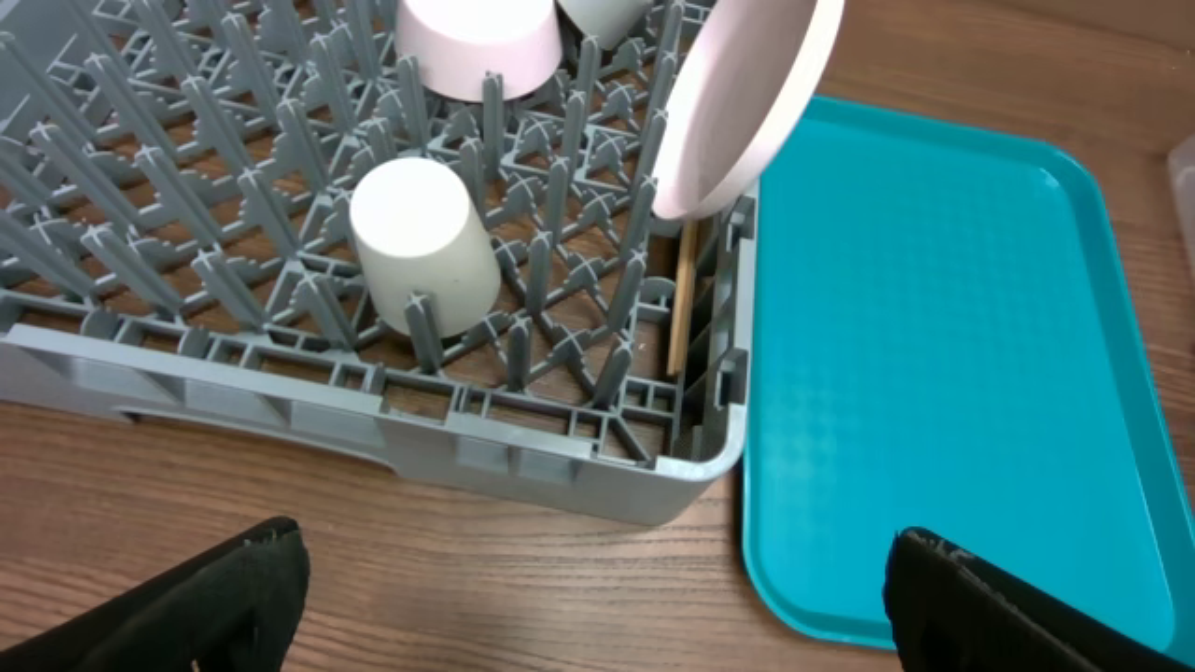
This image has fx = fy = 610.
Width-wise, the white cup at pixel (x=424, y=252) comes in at 6.1cm.
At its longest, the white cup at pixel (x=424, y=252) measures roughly 9.7cm.
